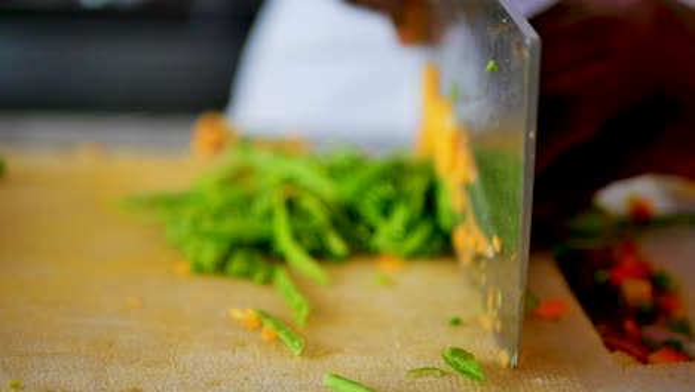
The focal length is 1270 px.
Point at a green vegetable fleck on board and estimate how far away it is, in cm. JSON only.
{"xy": [291, 296], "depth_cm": 40.3}
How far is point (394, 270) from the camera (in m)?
0.43
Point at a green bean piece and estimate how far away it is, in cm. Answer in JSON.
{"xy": [293, 245], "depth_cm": 43.5}
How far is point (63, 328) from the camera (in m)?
0.38
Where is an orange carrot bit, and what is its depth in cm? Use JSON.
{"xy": [210, 134], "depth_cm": 56.5}
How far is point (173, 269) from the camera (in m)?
0.43
